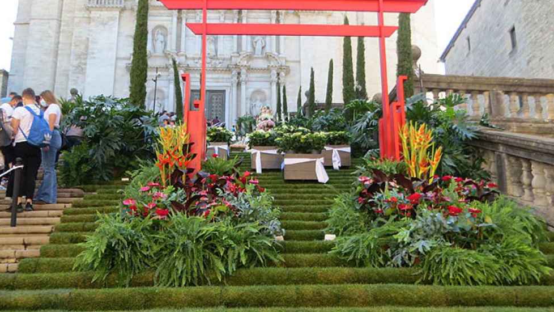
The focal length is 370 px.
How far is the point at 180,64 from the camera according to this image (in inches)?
935

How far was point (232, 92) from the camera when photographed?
24.2 m

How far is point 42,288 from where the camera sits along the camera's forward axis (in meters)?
3.55

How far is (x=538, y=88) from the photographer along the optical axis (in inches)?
350

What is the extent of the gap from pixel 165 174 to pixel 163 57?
21.1 m

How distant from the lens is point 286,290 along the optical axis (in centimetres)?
333

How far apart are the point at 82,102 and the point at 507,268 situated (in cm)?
805

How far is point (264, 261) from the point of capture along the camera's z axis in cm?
379

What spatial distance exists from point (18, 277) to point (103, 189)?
3114 mm

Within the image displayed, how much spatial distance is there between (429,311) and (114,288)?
2.77m

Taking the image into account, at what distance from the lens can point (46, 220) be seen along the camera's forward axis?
4928mm

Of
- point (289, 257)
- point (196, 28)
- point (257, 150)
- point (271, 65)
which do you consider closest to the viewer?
point (289, 257)

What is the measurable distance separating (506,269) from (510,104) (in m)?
6.84

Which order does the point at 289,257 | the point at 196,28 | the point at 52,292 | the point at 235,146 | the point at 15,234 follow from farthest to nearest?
the point at 235,146
the point at 196,28
the point at 15,234
the point at 289,257
the point at 52,292

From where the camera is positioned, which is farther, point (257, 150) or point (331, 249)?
point (257, 150)

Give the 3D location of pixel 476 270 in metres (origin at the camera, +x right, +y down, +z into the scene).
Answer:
(1.84, 1.06, 3.39)

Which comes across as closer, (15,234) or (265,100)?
(15,234)

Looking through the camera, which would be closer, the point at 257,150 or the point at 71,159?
the point at 71,159

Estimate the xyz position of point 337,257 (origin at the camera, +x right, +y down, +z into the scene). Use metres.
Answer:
(0.65, 1.08, 3.92)

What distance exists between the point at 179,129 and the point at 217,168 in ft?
2.78

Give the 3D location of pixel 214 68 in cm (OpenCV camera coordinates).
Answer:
(-409, -573, 2435)

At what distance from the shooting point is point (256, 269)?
3645mm

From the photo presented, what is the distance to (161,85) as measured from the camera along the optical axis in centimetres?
2409
